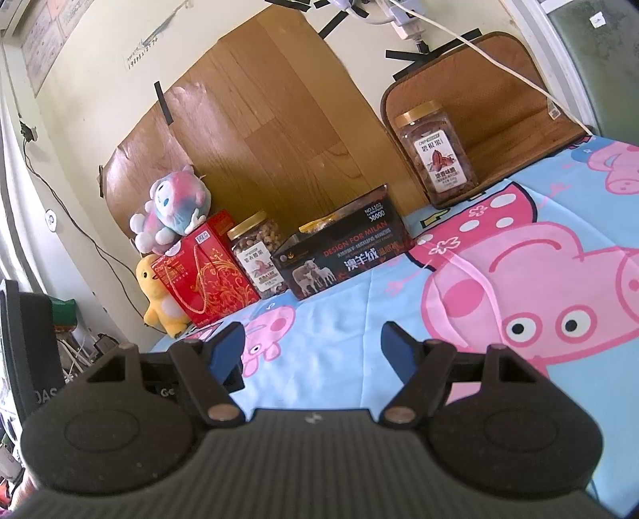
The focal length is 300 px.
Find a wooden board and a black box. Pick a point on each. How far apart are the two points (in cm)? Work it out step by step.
Wooden board: at (282, 135), depth ~ 58.7 cm
Black box: at (364, 233), depth ~ 40.2 cm
Difference across the image ~ 25.7 cm
Depth difference = 58.7 - 40.2 = 18.5 cm
Straight-line distance = sqrt(difference across the image**2 + depth difference**2) = sqrt(25.7**2 + 18.5**2) = 31.7 cm
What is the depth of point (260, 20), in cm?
47.9
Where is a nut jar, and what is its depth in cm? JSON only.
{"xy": [256, 238], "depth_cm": 55.2}
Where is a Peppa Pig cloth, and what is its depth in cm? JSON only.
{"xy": [531, 265], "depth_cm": 21.2}
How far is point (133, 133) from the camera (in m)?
0.64
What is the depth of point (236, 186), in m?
0.66
